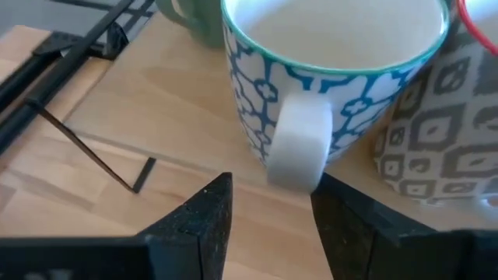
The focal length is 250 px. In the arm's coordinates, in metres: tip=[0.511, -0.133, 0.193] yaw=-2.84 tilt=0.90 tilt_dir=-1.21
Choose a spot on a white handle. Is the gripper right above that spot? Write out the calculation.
White handle: at (296, 162)
Spot straight below the gripper: (273, 183)
Offset right in the picture ≈ 0.006 m
Offset up in the picture ≈ -0.007 m (as if seen from straight overhead; perspective puts the point's pixel above the landing spot)
Picture right, in the arm's axes = (cos(yaw), sin(yaw)) = (cos(-2.84), sin(-2.84)) = (-0.955, -0.297)
Picture up, in the arm's axes = (-sin(yaw), cos(yaw)) = (0.297, -0.955)
Move = offset right × picture right + offset up × picture up = 0.006 × (-0.955, -0.297) + (-0.007) × (0.297, -0.955) = (-0.008, 0.005) m
Goal = tip + move = (0.511, -0.133) + (-0.008, 0.005) = (0.503, -0.128) m
Length of the move = √((-0.008)² + 0.005²) = 0.009 m
Lined up (within 0.02 m)? 0.009 < 0.02, so yes
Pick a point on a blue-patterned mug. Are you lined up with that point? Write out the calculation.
Blue-patterned mug: at (301, 90)
Spot straight below the gripper: (273, 183)
Offset right in the picture ≈ 0.010 m
Offset up in the picture ≈ 0.014 m
Picture right, in the arm's axes = (cos(yaw), sin(yaw)) = (cos(-2.84), sin(-2.84)) = (-0.955, -0.297)
Picture up, in the arm's axes = (-sin(yaw), cos(yaw)) = (0.297, -0.955)
Move = offset right × picture right + offset up × picture up = 0.010 × (-0.955, -0.297) + 0.014 × (0.297, -0.955) = (-0.005, -0.016) m
Goal = tip + move = (0.511, -0.133) + (-0.005, -0.016) = (0.506, -0.149) m
Length of the move = √((-0.005)² + (-0.016)²) = 0.017 m
Lined up (within 0.02 m)? 0.017 < 0.02, so yes
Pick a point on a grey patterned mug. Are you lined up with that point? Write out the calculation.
Grey patterned mug: at (436, 145)
Spot straight below the gripper: (273, 183)
Offset right in the picture ≈ 0.074 m
Offset up in the picture ≈ 0.017 m
Picture right, in the arm's axes = (cos(yaw), sin(yaw)) = (cos(-2.84), sin(-2.84)) = (-0.955, -0.297)
Picture up, in the arm's axes = (-sin(yaw), cos(yaw)) = (0.297, -0.955)
Move = offset right × picture right + offset up × picture up = 0.074 × (-0.955, -0.297) + 0.017 × (0.297, -0.955) = (-0.066, -0.038) m
Goal = tip + move = (0.511, -0.133) + (-0.066, -0.038) = (0.445, -0.171) m
Length of the move = √((-0.066)² + (-0.038)²) = 0.076 m
Lined up (within 0.02 m)? 0.076 ≥ 0.02, so no
